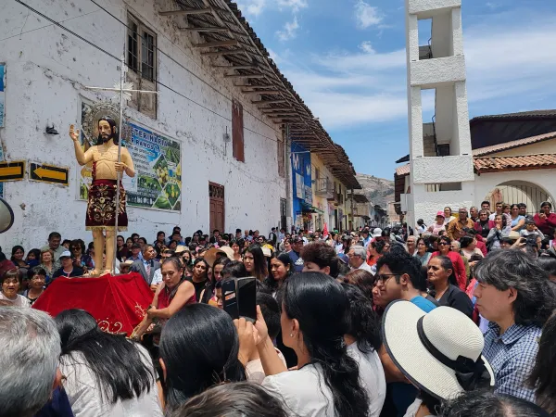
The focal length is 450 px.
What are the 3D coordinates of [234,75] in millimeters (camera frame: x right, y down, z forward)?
(-1412, -4358, 14852)

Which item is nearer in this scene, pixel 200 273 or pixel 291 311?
pixel 291 311

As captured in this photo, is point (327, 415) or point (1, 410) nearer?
point (1, 410)

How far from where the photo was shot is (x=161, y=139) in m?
10.8

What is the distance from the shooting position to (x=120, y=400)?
1891mm

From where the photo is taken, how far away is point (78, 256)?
7.18 metres

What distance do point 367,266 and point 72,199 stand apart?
516cm

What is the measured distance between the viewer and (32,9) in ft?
23.5

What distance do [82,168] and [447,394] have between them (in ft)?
25.4

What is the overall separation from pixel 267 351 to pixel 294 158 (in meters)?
20.3

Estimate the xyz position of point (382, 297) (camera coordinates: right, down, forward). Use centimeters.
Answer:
(75, 64, 325)

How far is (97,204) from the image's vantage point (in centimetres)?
498

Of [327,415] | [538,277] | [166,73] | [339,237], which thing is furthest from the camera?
[339,237]

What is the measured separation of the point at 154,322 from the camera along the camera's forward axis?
4.28m

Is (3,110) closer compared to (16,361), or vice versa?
(16,361)

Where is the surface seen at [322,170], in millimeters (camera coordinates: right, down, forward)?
(2917, -2435, 29406)

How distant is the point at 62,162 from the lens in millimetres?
7684

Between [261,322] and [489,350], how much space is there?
1.21 m

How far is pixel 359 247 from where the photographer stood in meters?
6.48

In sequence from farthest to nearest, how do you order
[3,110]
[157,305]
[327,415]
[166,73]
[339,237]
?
1. [339,237]
2. [166,73]
3. [3,110]
4. [157,305]
5. [327,415]

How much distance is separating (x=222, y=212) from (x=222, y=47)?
16.5 feet

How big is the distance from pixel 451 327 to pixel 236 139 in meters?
14.6

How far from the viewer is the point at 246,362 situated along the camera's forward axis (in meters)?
2.28
